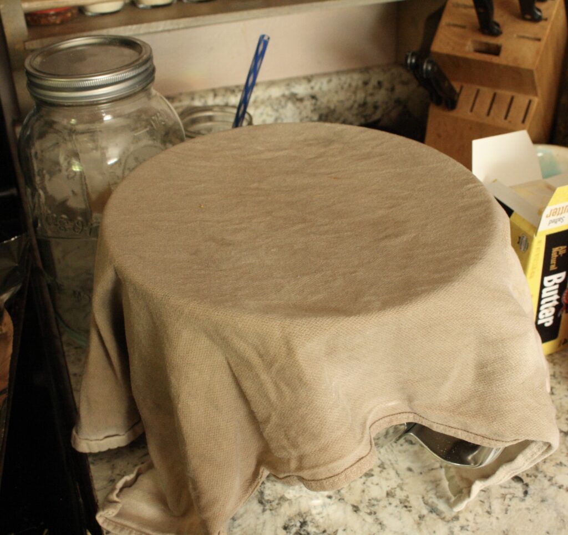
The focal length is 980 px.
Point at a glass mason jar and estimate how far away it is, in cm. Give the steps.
Position in the image: (85, 152)
Endpoints: (60, 322), (108, 36)
Size in pixels = √((108 − 60)² + (322 − 36)²) = 290 px
Real size ≈ 26.0 cm
Distance = focal length × real size ÷ size in pixels = 980 × 26.0 ÷ 290 = 87.9 cm
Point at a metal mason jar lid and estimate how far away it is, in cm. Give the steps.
Position in the image: (89, 69)
Endpoints: (28, 77), (152, 61)
Size in pixels = √((152 − 28)² + (77 − 61)²) = 125 px
Real size ≈ 10.8 cm
Distance = focal length × real size ÷ size in pixels = 980 × 10.8 ÷ 125 = 84.7 cm
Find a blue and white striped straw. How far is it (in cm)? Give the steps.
Position in the image: (251, 80)
Endpoints: (235, 128), (264, 36)
Size in pixels = √((264 − 235)² + (128 − 36)²) = 96 px
Real size ≈ 9.2 cm
Distance = focal length × real size ÷ size in pixels = 980 × 9.2 ÷ 96 = 93.9 cm
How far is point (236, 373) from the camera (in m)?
0.674
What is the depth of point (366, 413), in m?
0.695
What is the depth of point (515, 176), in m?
0.927
